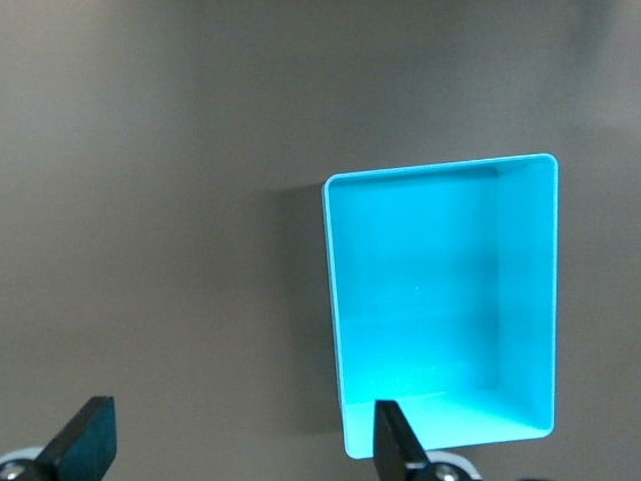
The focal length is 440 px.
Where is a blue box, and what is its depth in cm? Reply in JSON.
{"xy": [441, 249], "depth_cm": 54.8}
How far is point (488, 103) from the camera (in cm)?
51.9
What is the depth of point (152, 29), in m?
0.496
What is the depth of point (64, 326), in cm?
54.8
